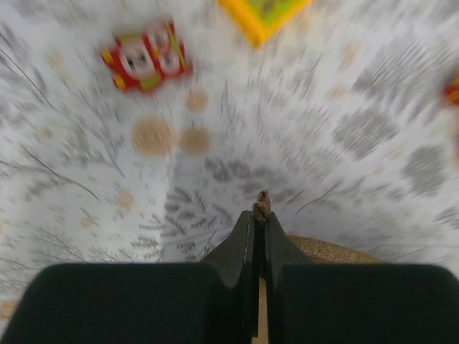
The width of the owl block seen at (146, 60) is 6.5 centimetres.
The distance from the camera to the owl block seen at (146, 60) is 27.0 centimetres.
